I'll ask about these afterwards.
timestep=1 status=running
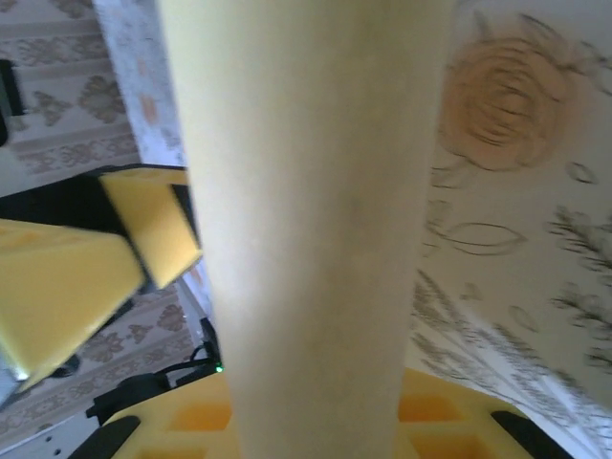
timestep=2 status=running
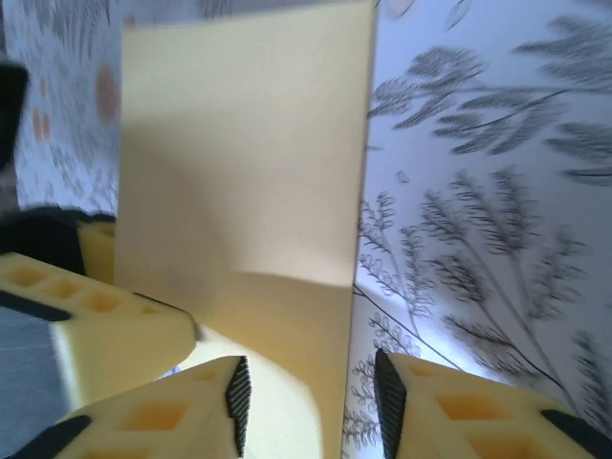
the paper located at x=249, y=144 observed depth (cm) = 14
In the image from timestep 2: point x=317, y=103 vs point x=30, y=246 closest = point x=317, y=103
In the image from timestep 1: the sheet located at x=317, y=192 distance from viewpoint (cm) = 4
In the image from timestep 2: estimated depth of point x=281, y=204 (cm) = 14
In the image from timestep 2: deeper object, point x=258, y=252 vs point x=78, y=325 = point x=258, y=252
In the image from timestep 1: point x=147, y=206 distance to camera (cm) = 16
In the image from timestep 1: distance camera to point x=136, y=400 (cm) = 40
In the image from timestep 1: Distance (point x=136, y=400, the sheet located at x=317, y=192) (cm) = 45
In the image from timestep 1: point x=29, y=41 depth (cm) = 48
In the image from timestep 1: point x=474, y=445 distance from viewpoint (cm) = 6
